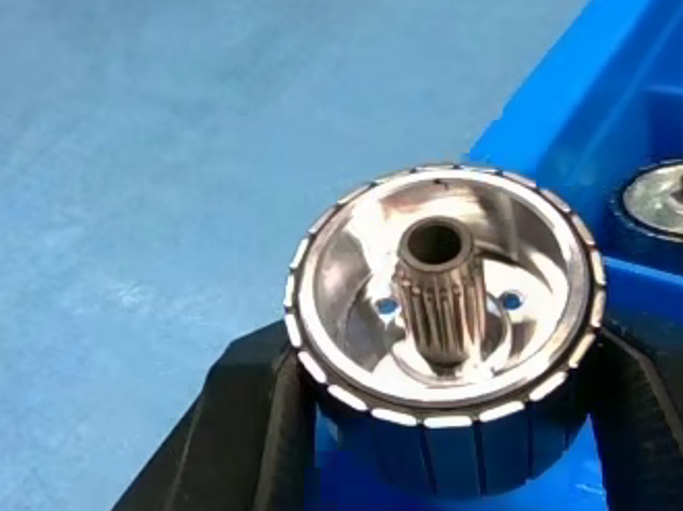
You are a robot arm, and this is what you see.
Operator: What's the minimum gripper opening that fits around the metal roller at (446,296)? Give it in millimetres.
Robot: 34 mm, roughly.
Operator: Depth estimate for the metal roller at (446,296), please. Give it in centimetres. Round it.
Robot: Estimated at 9 cm.
